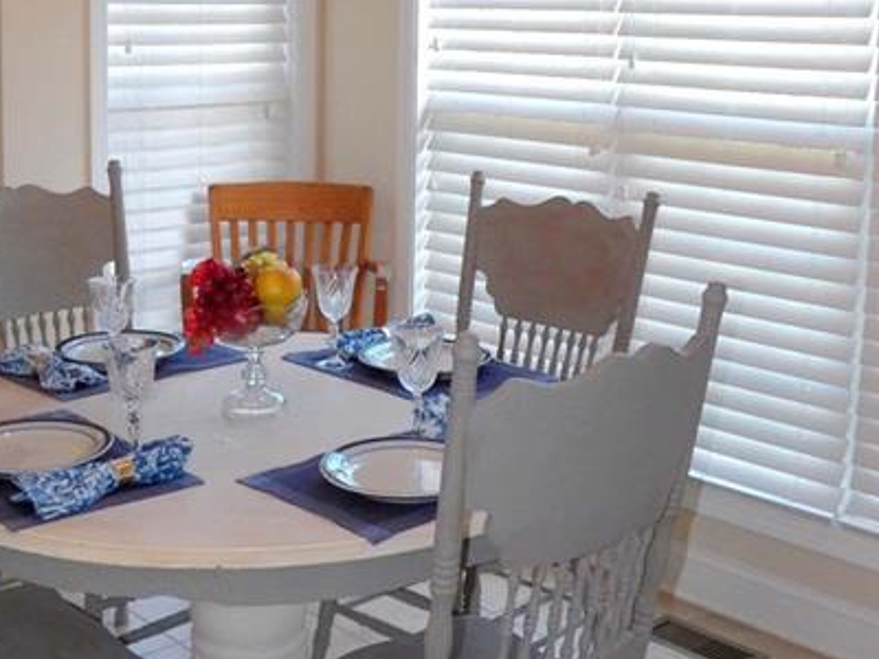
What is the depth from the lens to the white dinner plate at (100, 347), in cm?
281.2
